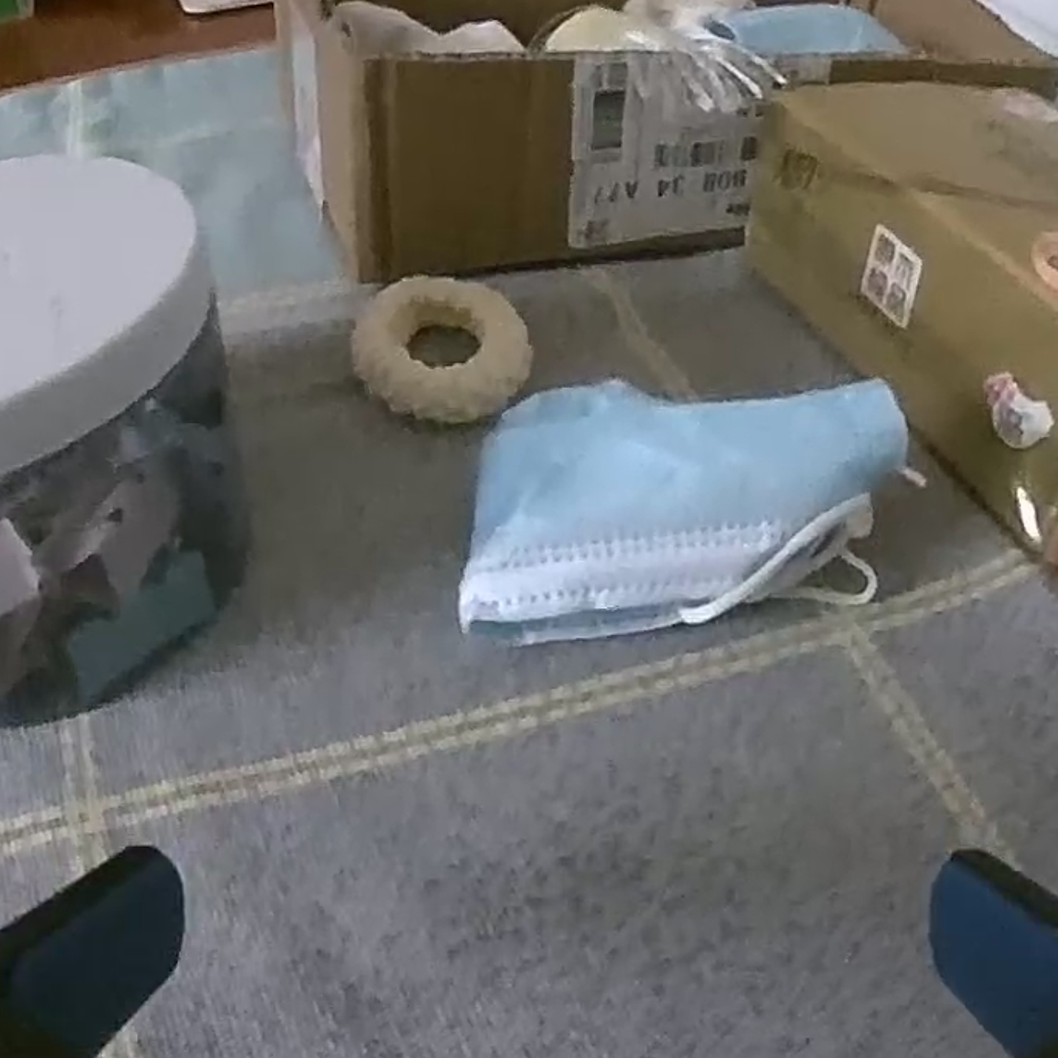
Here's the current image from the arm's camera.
For someone standing across from the camera and looking straight back at it, is the blue mask near (626,515) to the left or right of the cream scrunchie near (454,396)?
Answer:
left
Moving sideways, through which edge could the wooden nightstand near (85,27) leave the frame only after the longer trip: right or left?
Answer:
right
In a swap of the blue mask near (626,515) and the wooden nightstand near (85,27), is the blue mask near (626,515)'s trip across the image toward the right or left?
Answer:
left
Suppose someone insists the wooden nightstand near (85,27) is not farther from the camera than the cream scrunchie near (454,396). Are they wrong or right?
Answer:
wrong
